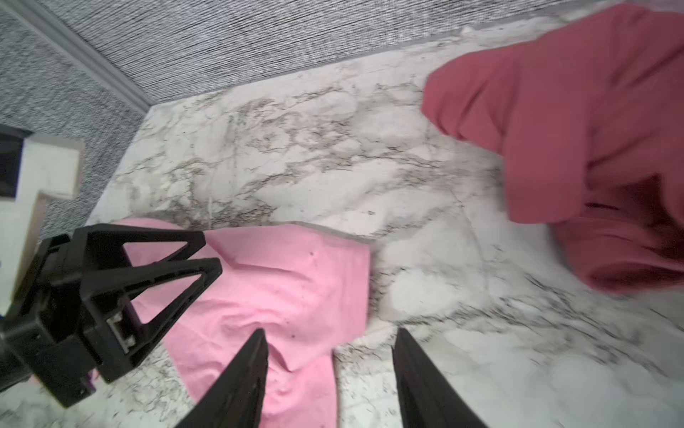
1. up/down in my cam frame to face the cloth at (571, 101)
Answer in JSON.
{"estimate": "up"}
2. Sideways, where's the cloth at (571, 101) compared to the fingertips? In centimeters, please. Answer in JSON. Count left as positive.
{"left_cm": -17.7}
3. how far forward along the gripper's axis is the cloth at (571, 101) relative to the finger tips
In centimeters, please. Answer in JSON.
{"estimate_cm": 12.4}
